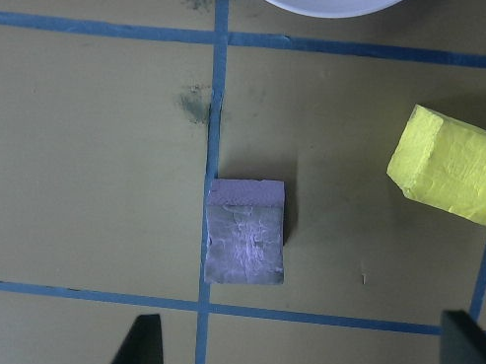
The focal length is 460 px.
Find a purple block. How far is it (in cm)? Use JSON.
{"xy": [245, 231], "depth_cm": 32.8}
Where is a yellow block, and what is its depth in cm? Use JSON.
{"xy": [454, 164], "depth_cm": 30.8}
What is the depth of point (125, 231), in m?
0.397
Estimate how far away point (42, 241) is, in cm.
40.2
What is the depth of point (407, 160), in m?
0.338
